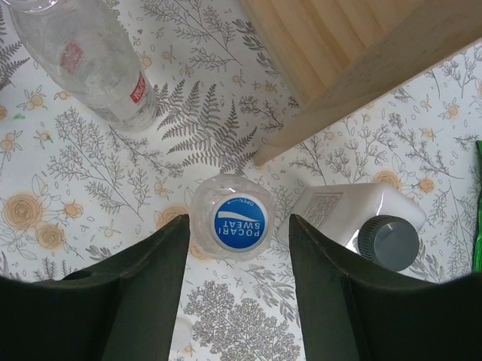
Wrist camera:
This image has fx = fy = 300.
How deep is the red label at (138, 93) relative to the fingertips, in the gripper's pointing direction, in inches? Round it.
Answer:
6 inches ahead.
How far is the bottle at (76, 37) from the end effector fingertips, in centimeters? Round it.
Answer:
About 14 centimeters.
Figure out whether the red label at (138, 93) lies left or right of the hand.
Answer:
Should be left.
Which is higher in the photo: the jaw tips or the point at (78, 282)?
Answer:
In the photo, the jaw tips appear higher than the point at (78, 282).
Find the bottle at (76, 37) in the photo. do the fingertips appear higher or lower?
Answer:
In the photo, the fingertips appear lower than the bottle at (76, 37).
